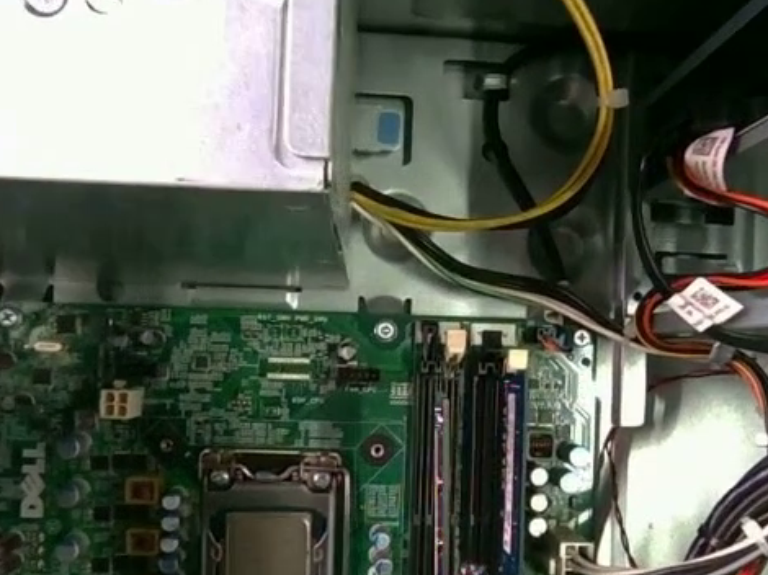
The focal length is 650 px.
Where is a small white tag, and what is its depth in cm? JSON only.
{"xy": [705, 304], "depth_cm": 16.9}
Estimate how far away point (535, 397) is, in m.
0.240
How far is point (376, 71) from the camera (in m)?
0.247
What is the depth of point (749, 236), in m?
0.251
